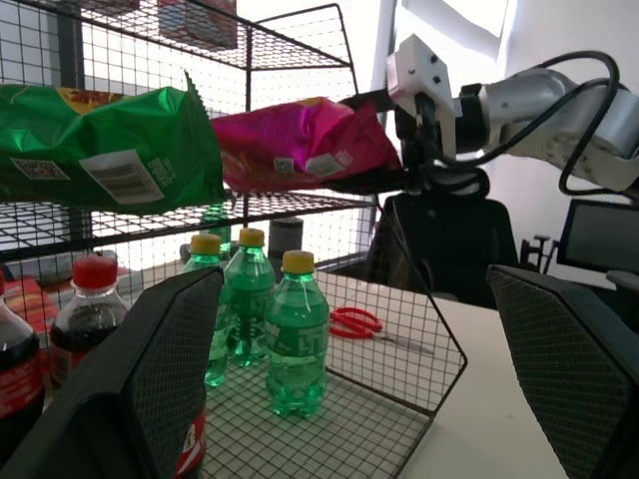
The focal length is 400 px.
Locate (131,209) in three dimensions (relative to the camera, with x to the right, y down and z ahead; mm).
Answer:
(-93, -17, 194)

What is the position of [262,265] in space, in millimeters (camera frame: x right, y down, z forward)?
(-62, 26, 437)

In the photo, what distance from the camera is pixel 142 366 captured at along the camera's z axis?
6.1 cm

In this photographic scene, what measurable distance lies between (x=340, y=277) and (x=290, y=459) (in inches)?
20.27

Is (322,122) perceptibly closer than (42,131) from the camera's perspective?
No

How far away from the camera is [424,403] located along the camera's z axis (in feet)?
1.348

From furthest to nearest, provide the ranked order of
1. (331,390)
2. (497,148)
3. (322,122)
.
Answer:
(331,390), (497,148), (322,122)

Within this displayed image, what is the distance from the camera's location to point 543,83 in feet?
1.013

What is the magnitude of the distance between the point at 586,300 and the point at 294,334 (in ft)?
0.984

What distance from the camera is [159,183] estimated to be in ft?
0.585

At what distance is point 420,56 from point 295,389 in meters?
0.302

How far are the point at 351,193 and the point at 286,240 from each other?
0.432 m

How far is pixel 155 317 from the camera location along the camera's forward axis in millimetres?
70

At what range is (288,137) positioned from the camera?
0.876 ft

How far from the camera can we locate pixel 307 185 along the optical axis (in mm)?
298

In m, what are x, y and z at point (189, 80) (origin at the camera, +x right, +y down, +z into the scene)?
(-0.050, -0.064, 0.152)

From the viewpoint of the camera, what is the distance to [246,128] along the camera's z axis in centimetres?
27.6

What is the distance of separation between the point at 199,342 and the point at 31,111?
5.23 inches

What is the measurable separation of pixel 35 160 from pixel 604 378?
18.4 cm

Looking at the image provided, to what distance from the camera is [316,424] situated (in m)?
0.370

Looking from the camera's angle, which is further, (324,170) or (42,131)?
(324,170)

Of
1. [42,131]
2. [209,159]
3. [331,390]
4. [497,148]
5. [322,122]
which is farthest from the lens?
[331,390]

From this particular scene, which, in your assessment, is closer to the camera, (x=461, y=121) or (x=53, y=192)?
(x=53, y=192)
